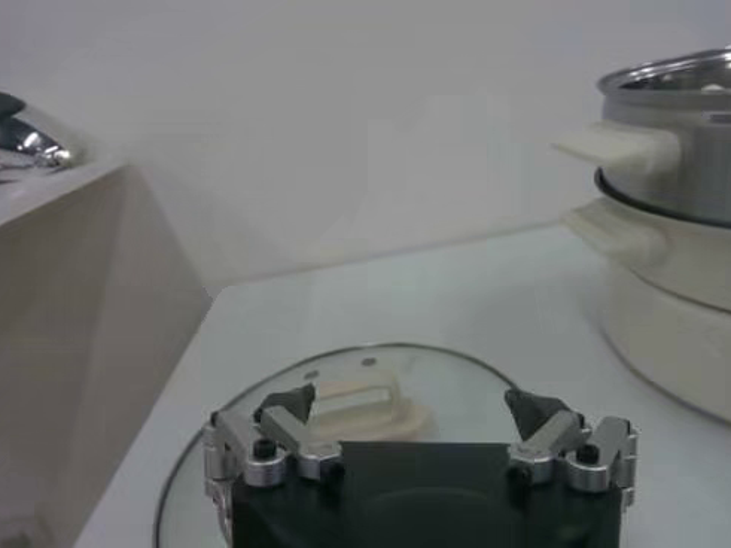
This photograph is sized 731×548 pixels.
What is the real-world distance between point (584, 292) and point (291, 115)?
0.408m

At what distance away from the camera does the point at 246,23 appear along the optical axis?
0.579 meters

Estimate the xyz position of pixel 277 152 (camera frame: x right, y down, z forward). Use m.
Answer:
(-0.112, -0.156, 0.641)

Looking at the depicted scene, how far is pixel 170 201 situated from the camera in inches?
26.22

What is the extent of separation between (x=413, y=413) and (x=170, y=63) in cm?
50.7

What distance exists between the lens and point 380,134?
631mm

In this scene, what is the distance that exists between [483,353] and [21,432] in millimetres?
770

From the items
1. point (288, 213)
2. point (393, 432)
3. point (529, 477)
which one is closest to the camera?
point (529, 477)

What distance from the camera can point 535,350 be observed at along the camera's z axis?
43.4cm

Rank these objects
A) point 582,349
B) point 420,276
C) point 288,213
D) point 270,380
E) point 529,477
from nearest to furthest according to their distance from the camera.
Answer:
point 529,477 → point 582,349 → point 270,380 → point 420,276 → point 288,213

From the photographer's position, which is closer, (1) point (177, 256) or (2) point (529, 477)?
(2) point (529, 477)

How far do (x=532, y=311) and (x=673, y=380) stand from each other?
170mm

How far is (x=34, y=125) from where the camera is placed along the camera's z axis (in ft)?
1.873

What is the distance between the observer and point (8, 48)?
593 mm

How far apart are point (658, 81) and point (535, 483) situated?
405mm

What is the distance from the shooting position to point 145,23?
581mm

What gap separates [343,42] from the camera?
58.7 cm

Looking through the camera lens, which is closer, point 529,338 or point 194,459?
point 194,459

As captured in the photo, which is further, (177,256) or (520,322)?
(177,256)

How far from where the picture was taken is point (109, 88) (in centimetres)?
61.0

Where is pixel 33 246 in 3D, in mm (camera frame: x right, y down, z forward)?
(-450, -37, 687)

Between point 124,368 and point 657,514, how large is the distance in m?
0.729

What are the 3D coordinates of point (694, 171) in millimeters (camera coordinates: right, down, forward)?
(187, -58, 265)
